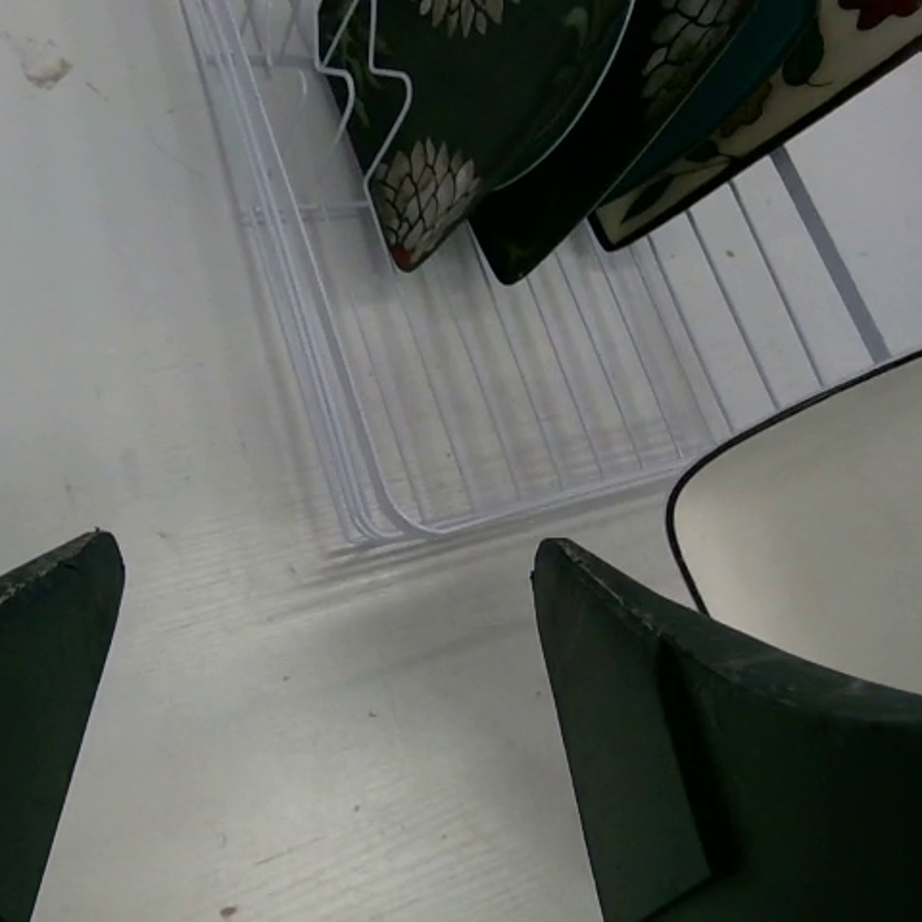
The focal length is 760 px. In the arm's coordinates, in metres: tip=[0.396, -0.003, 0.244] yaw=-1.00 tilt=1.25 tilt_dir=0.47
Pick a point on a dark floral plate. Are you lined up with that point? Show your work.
Dark floral plate: at (857, 39)
Going straight down, the gripper lands at: (196, 662)
Offset right in the image: about 0.284 m
Offset up in the image: about 0.298 m
Image right, in the arm's axes = (cos(yaw), sin(yaw)) = (cos(-1.00), sin(-1.00)) = (0.540, -0.841)
Image up, in the arm's axes = (-sin(yaw), cos(yaw)) = (0.841, 0.540)
Move = offset right * image right + offset up * image up = 0.284 * (0.540, -0.841) + 0.298 * (0.841, 0.540) = (0.404, -0.078) m
Target = tip + move = (0.396, -0.003) + (0.404, -0.078) = (0.800, -0.081) m
Length of the move = sqrt(0.404^2 + (-0.078)^2) = 0.411 m
Lined up (within 0.02 m)? 0.411 >= 0.02, so no
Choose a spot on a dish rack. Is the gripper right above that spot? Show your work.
Dish rack: at (469, 402)
Going straight down, the gripper lands at: (196, 662)
Offset right in the image: about 0.145 m
Offset up in the image: about 0.153 m
Image right, in the arm's axes = (cos(yaw), sin(yaw)) = (cos(-1.00), sin(-1.00)) = (0.540, -0.841)
Image up, in the arm's axes = (-sin(yaw), cos(yaw)) = (0.841, 0.540)
Move = offset right * image right + offset up * image up = 0.145 * (0.540, -0.841) + 0.153 * (0.841, 0.540) = (0.207, -0.039) m
Target = tip + move = (0.396, -0.003) + (0.207, -0.039) = (0.603, -0.042) m
Length of the move = sqrt(0.207^2 + (-0.039)^2) = 0.211 m
Lined up (within 0.02 m)? 0.211 >= 0.02, so no
